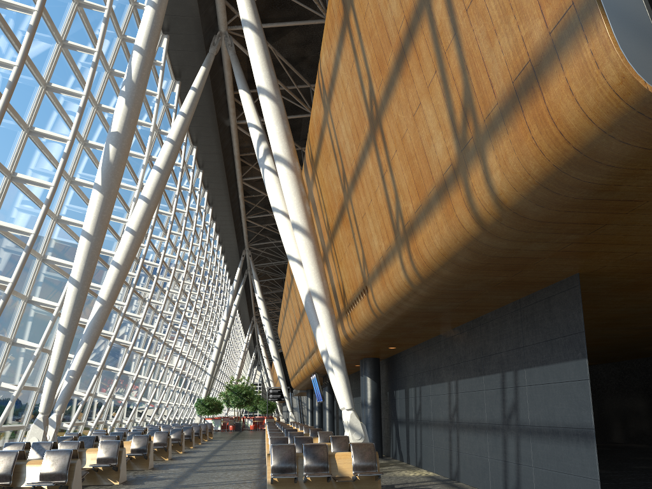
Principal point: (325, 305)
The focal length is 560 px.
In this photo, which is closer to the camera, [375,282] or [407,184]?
[407,184]

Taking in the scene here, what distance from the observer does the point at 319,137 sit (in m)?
11.5

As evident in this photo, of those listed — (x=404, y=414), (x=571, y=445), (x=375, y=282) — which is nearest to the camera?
(x=571, y=445)

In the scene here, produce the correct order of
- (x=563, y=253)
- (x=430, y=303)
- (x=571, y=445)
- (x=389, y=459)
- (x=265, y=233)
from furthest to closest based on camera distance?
(x=265, y=233), (x=389, y=459), (x=430, y=303), (x=571, y=445), (x=563, y=253)

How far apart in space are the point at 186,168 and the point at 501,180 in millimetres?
24157

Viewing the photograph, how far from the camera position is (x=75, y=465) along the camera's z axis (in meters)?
8.84

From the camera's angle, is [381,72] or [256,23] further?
[256,23]

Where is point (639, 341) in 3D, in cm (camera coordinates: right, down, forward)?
(791, 91, 1416)

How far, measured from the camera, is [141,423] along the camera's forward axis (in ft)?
96.5

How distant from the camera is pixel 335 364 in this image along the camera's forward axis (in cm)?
1394

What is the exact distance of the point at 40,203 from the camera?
44.7 ft

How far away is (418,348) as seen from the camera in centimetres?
1404

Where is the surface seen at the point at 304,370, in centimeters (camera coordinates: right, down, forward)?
(-107, 325, 2812)

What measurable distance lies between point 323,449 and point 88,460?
5.39 meters

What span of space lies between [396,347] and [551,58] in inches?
450

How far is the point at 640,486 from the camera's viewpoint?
33.1ft

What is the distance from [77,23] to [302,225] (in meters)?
7.14

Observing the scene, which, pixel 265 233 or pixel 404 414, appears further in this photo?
pixel 265 233

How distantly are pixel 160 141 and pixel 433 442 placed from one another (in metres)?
16.0

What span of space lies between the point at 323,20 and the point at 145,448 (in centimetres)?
1586

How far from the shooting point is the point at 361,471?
9354 millimetres

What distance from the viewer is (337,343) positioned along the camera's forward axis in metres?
13.9

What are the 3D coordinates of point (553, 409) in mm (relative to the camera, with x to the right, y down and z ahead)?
(3024, 1377, 7457)
